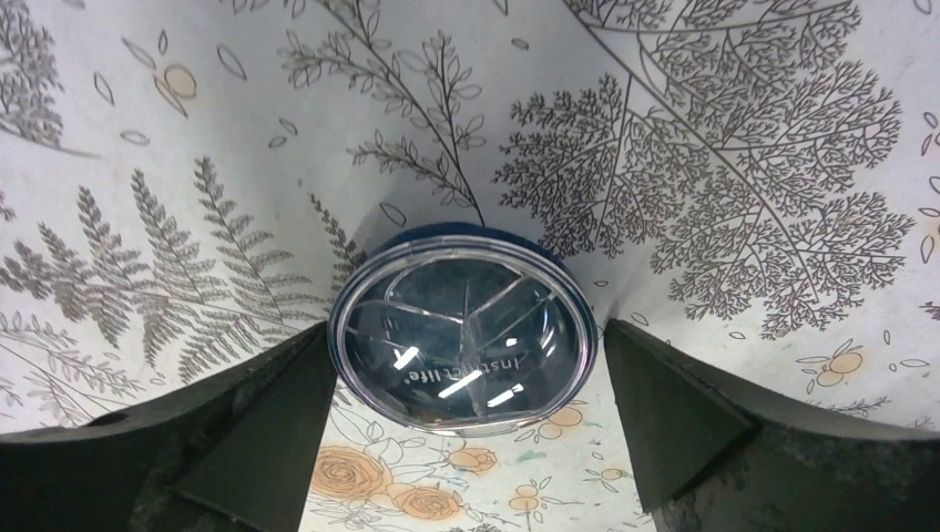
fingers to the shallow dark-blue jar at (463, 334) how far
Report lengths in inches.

0.4 inches

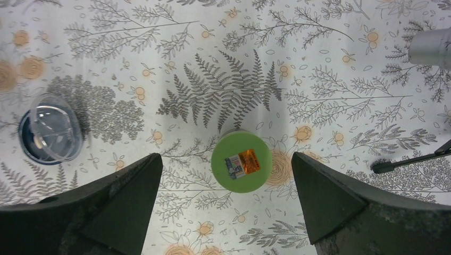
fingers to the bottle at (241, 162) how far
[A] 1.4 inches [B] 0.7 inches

A

